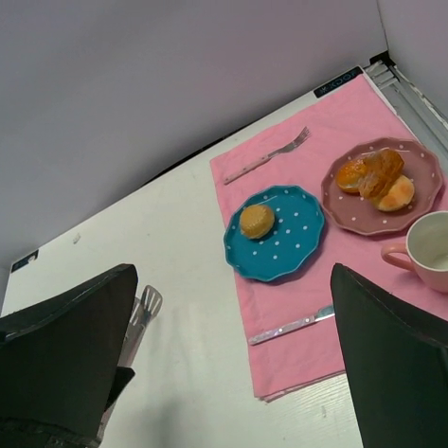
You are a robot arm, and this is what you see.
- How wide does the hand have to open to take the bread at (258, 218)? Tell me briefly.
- The bread at (258, 218): about 63 mm.
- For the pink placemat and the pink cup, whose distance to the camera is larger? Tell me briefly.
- My answer is the pink placemat.
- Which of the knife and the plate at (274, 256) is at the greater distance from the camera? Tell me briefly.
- The plate is the more distant one.
